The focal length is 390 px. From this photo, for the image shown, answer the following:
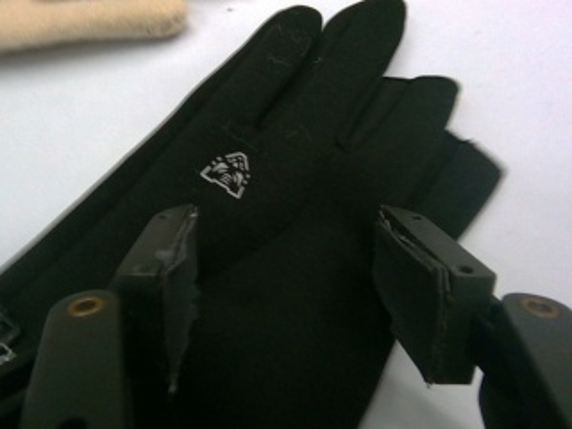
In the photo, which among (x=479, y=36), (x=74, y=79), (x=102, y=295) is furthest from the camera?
(x=479, y=36)

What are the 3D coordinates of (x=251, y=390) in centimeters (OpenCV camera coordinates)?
(-0.8, 4.0, 8.8)

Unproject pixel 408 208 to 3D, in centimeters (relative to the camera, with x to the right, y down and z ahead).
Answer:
(3.6, -0.2, 12.0)

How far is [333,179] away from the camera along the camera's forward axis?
12.1 cm

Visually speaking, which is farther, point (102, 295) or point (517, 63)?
point (517, 63)

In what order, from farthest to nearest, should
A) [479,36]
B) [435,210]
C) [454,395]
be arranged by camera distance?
[479,36] > [435,210] > [454,395]

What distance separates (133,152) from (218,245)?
50 millimetres

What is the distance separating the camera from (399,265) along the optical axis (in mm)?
87

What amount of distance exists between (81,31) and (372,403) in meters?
0.166

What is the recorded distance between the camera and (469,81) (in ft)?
0.538

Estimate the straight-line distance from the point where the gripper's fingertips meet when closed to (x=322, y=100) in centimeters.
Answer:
5.4

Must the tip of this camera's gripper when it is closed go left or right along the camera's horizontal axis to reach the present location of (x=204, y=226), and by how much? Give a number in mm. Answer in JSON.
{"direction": "left", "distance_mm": 22}

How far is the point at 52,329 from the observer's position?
5.7cm

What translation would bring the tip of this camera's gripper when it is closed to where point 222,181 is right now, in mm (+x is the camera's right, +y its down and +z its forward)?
(-18, -16, 2)

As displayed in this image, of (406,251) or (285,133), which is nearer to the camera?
(406,251)

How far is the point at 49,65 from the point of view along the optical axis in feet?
0.501

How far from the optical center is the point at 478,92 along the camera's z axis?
16.2cm

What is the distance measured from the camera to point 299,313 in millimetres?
97

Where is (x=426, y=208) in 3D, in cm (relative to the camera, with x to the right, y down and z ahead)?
(4.2, -0.2, 12.2)

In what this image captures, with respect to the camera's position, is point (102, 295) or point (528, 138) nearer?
point (102, 295)

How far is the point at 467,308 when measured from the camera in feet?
0.232

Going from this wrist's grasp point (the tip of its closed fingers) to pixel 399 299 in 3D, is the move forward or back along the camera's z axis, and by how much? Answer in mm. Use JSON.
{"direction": "back", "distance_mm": 26}

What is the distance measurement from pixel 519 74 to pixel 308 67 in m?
0.089

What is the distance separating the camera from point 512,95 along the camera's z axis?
0.532 ft

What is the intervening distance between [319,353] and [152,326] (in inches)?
1.71

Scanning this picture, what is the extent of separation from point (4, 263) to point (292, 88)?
0.112m
